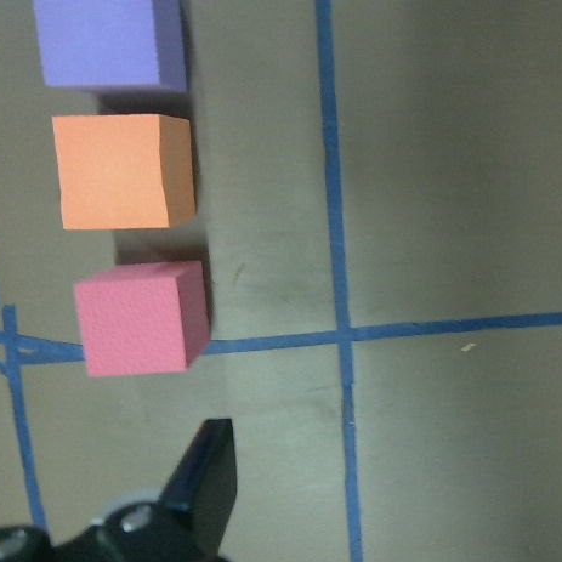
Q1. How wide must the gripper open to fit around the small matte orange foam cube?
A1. Roughly 7.6cm

